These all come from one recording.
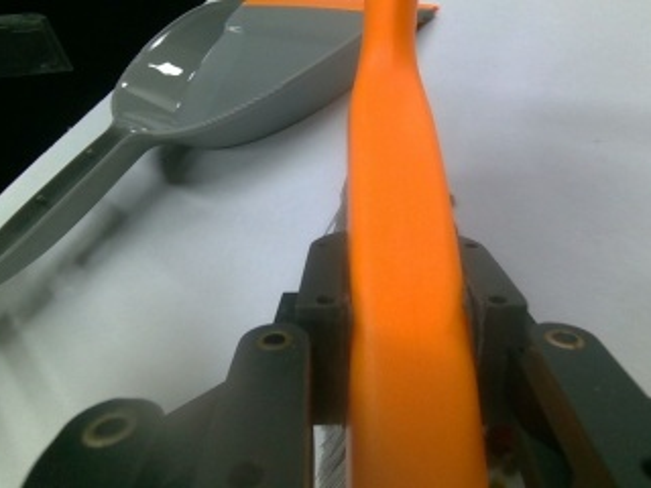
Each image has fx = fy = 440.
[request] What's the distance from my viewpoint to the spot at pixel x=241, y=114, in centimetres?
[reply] 20.4
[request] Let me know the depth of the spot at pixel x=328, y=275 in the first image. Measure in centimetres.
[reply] 8.6
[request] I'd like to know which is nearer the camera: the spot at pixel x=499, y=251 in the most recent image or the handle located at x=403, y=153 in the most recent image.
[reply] handle located at x=403, y=153 in the most recent image
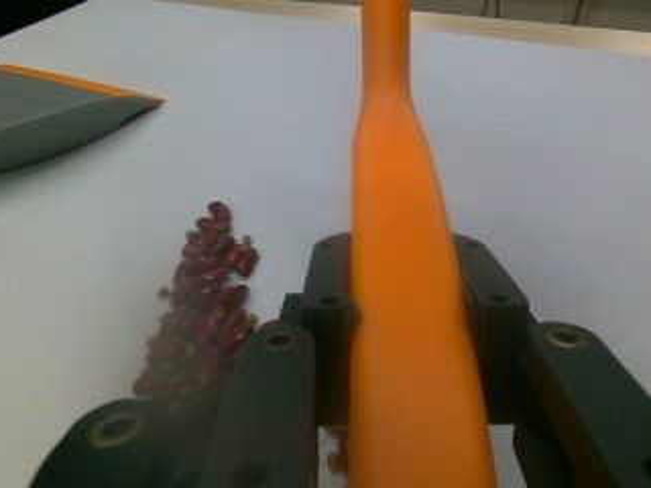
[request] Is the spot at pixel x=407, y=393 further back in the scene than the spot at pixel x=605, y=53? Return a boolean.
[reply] False
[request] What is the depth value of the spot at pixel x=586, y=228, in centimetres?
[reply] 18.0
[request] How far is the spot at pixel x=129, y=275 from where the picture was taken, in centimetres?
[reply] 19.3
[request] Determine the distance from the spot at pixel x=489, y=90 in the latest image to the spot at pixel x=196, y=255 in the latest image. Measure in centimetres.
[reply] 20.3
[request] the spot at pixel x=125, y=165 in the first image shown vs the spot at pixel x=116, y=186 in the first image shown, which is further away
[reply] spot at pixel x=116, y=186 in the first image shown
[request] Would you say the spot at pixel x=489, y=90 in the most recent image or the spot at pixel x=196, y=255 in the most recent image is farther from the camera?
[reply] spot at pixel x=489, y=90 in the most recent image
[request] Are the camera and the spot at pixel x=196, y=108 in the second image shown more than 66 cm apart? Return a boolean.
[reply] False
